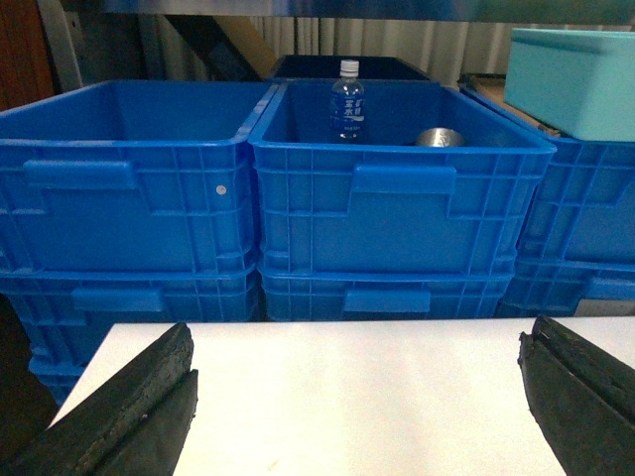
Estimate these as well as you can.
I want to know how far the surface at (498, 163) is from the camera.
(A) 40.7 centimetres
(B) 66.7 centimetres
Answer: A
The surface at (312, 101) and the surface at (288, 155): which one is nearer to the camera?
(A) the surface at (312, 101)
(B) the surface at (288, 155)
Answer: B
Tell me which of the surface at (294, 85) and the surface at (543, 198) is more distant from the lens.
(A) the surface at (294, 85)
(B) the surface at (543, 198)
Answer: A
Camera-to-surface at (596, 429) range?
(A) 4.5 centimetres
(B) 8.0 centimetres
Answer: B
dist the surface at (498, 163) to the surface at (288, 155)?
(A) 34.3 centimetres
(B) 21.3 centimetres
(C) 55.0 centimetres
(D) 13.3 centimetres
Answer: B
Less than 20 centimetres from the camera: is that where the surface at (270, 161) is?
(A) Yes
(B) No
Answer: B
